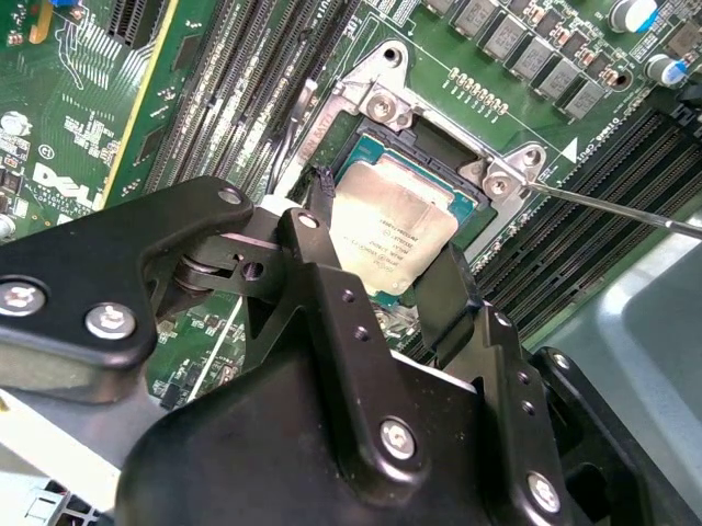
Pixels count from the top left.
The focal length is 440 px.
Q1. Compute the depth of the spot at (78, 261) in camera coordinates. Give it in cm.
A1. About 7.0 cm

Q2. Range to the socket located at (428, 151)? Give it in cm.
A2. About 14.2 cm

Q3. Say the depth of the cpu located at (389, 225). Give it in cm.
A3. About 14.6 cm

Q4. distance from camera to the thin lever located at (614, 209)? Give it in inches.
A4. About 4.3 in

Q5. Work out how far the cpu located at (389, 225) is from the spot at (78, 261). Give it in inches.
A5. About 3.8 in

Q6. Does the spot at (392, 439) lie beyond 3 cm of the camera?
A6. Yep

